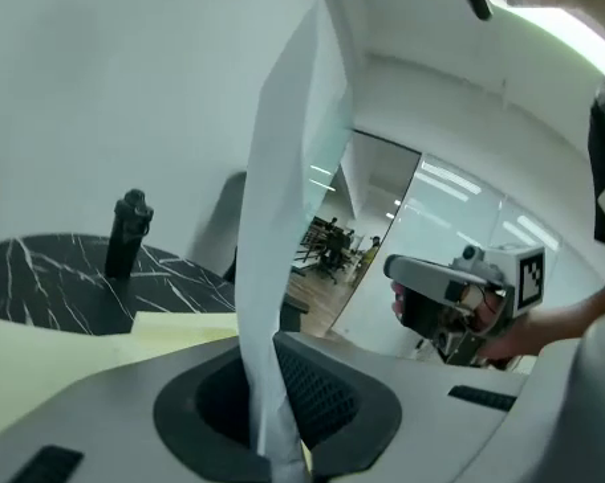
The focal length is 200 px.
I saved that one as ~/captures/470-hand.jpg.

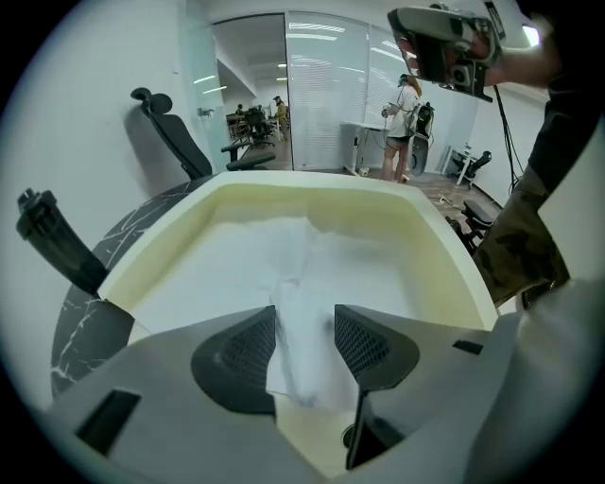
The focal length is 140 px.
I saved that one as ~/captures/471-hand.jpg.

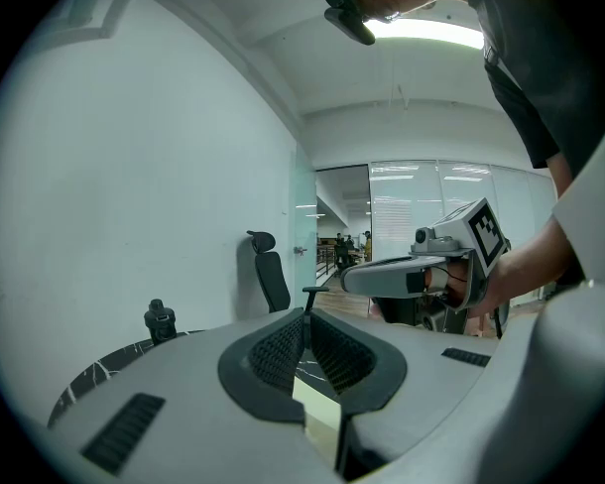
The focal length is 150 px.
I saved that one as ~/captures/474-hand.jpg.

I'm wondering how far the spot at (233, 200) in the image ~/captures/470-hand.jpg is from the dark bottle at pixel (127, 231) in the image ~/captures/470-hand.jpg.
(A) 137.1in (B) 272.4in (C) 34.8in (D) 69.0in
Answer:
C
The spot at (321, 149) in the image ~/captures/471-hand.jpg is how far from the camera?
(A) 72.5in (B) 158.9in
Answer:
A
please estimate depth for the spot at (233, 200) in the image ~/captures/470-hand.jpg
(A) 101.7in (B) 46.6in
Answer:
B
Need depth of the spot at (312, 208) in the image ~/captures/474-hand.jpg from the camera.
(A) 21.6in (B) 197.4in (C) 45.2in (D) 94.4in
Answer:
D
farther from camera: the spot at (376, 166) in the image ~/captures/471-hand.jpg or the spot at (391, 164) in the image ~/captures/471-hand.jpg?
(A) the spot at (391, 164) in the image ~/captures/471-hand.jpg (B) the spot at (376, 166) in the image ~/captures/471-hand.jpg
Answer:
B
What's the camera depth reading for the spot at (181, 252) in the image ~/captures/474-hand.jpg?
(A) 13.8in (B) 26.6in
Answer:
B
